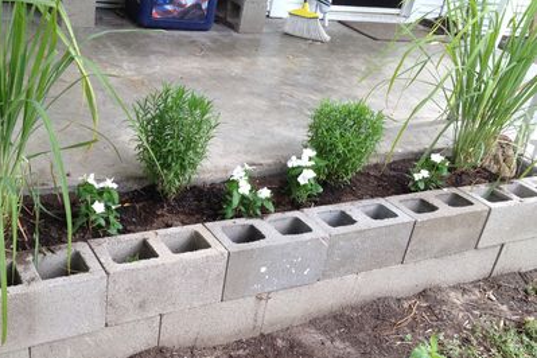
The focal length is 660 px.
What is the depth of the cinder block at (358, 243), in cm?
218.6
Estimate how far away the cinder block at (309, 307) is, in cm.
218.6
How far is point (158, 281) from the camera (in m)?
1.85
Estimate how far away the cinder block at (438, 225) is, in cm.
234.2
